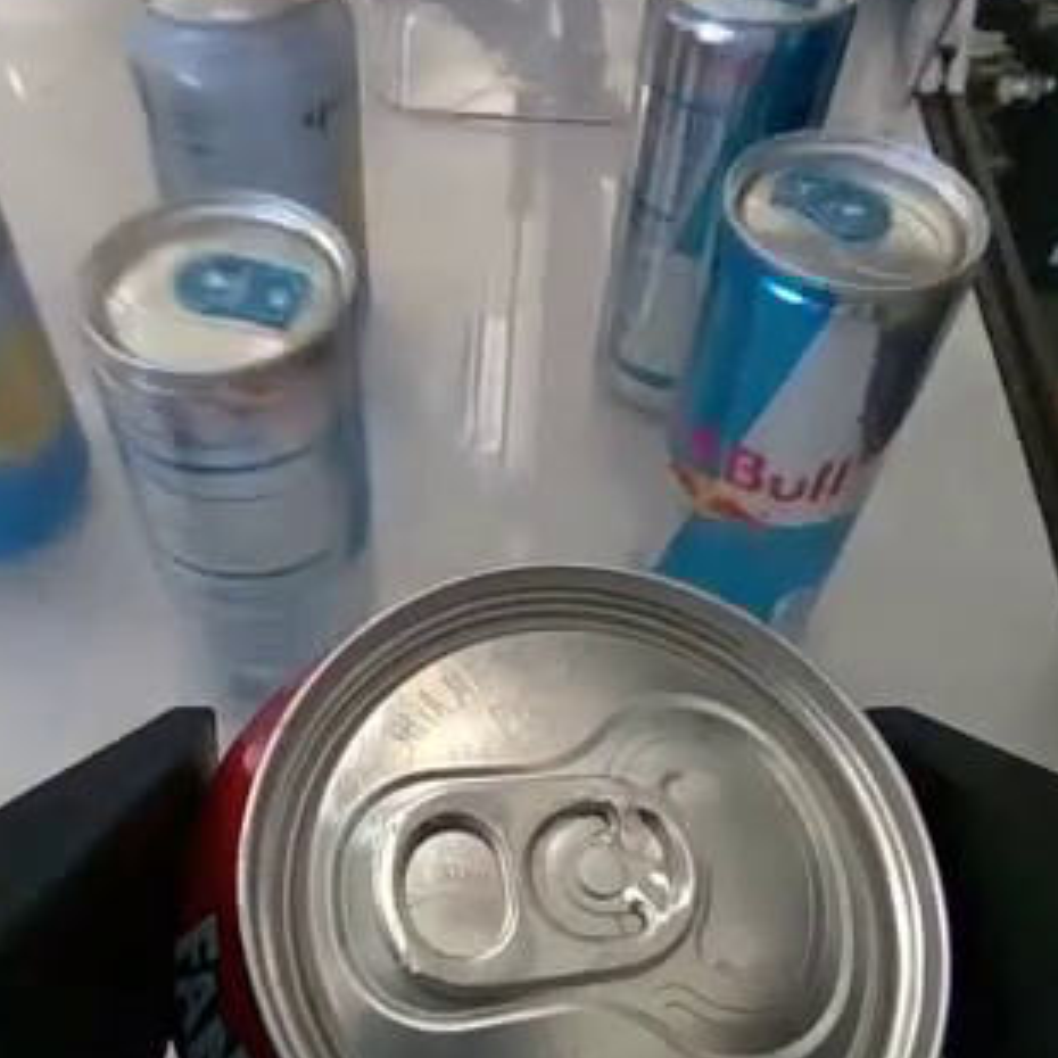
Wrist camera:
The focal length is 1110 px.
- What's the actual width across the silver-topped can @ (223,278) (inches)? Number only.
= 1.9
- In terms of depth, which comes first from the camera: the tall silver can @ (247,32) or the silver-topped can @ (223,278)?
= silver-topped can
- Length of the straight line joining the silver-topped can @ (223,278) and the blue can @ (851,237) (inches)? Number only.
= 4.8
